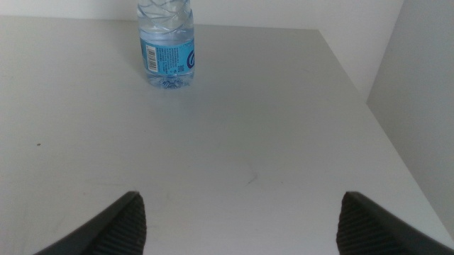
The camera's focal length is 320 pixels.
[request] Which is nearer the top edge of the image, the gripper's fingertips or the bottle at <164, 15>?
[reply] the bottle at <164, 15>
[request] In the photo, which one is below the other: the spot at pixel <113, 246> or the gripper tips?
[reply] the spot at pixel <113, 246>
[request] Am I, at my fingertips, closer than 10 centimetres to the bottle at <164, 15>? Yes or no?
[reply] no
